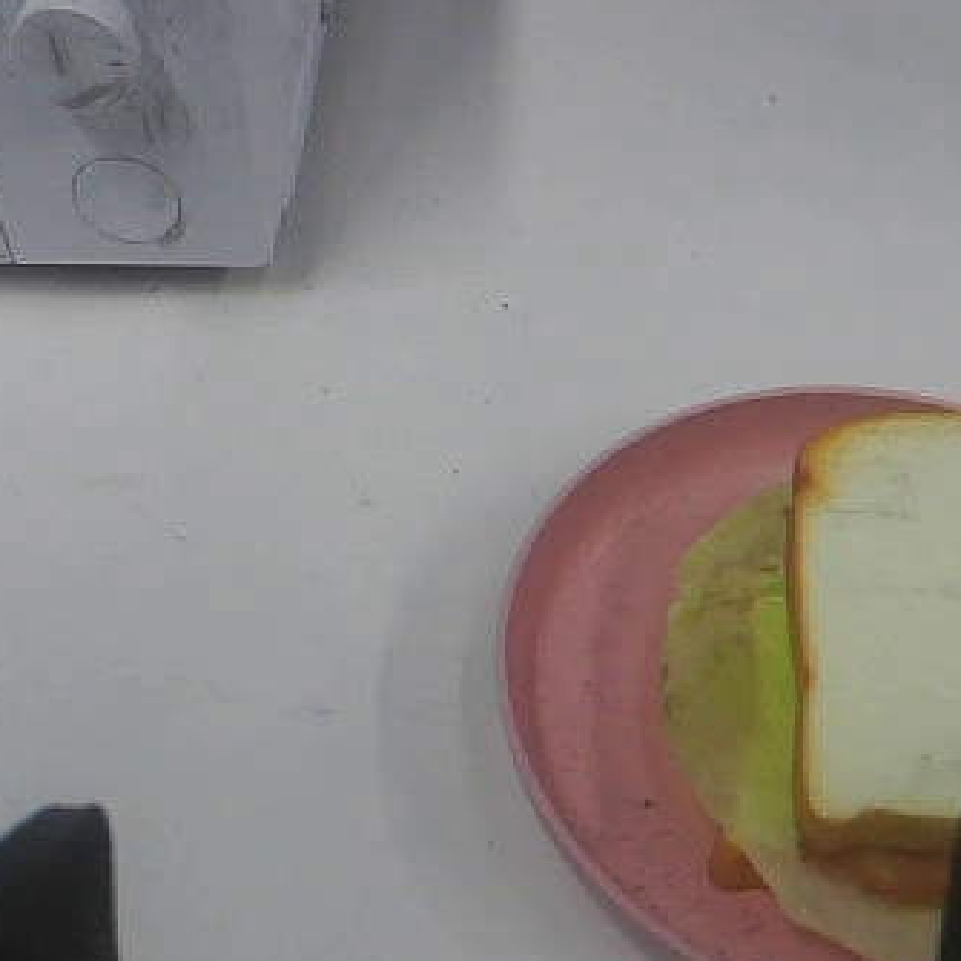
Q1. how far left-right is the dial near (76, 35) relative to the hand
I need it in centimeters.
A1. Left 12.7 centimeters

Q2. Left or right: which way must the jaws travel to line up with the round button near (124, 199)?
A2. Left

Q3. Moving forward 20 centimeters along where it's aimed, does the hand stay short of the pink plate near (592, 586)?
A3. Yes

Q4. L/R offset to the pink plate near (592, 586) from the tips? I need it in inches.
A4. Right 1.0 inches

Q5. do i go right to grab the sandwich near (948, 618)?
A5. Yes

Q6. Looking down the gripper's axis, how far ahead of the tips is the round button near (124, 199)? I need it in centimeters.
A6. 40.3 centimeters

